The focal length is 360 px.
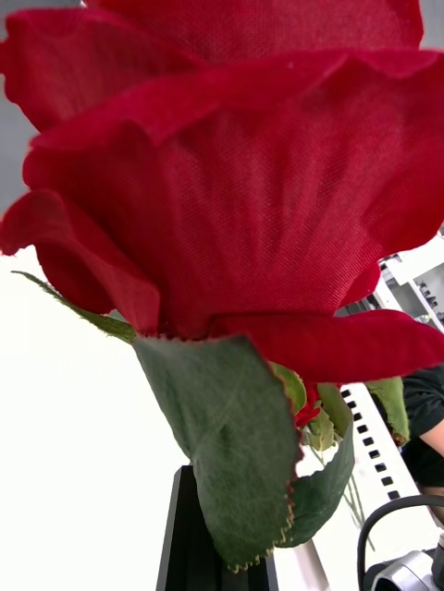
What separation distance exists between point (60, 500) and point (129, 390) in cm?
14.0

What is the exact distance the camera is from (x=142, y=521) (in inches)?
13.87

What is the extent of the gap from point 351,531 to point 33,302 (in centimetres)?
61.4

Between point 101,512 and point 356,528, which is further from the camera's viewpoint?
point 356,528

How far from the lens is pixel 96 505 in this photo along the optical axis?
1.072 ft

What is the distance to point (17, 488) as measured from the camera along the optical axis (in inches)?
11.29

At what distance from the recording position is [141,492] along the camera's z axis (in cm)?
36.7

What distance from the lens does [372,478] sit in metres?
0.69

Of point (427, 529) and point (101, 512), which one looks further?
point (427, 529)

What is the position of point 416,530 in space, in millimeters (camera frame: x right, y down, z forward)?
(342, 410, 624)

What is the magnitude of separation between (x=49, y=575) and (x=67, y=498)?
54 mm

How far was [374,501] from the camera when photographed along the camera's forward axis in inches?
26.51

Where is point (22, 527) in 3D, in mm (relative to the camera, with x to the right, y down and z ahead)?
(-152, 179, 276)

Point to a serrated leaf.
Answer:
(235, 444)

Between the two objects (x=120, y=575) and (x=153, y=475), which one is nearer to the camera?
(x=120, y=575)

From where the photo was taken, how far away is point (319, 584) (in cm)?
49.7

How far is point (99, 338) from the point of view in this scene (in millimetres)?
434

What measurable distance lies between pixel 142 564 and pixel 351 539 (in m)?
0.42
